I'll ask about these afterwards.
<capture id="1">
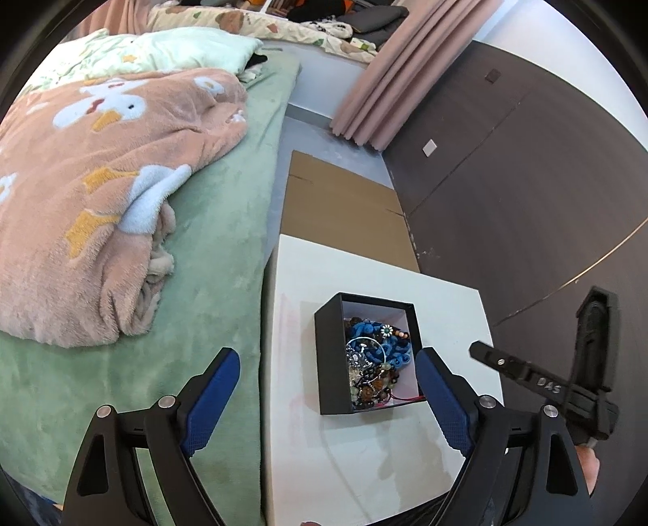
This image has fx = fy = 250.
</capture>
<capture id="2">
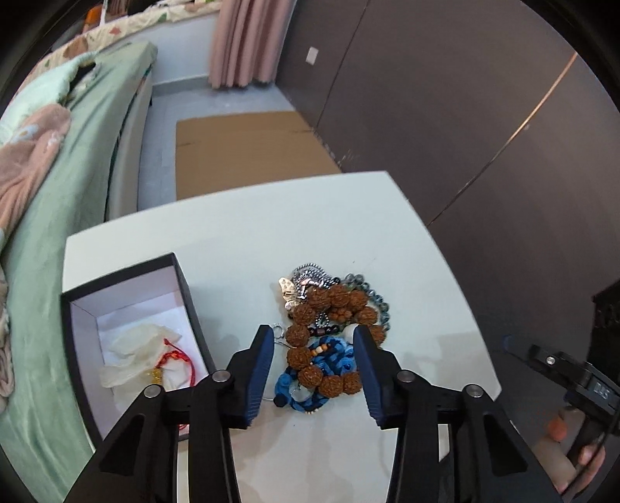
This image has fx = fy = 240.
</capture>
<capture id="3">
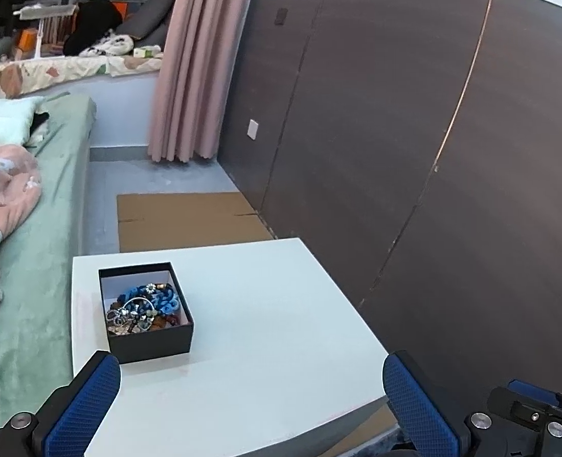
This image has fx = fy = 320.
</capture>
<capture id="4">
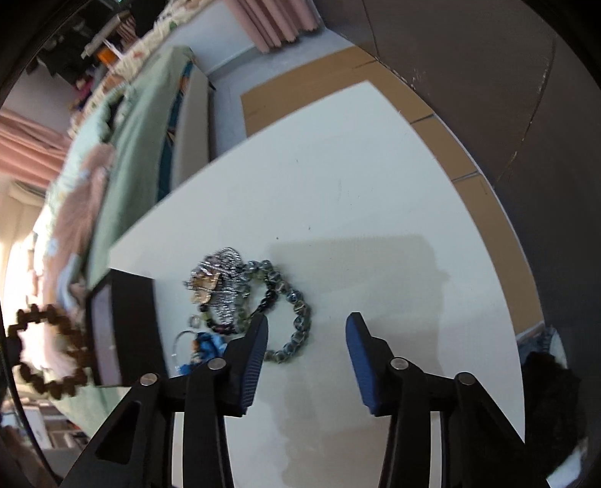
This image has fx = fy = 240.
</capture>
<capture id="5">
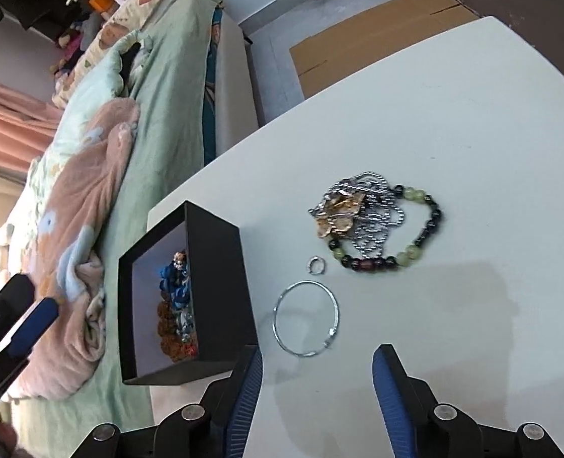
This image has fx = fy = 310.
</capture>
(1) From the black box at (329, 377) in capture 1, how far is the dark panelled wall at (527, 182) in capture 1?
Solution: The distance is about 95.0 centimetres.
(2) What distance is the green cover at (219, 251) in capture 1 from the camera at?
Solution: Roughly 26.5 centimetres.
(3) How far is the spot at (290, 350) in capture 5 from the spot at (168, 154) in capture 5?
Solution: About 39.4 centimetres.
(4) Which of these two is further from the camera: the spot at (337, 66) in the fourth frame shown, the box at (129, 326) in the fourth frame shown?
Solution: Farther: the spot at (337, 66) in the fourth frame shown
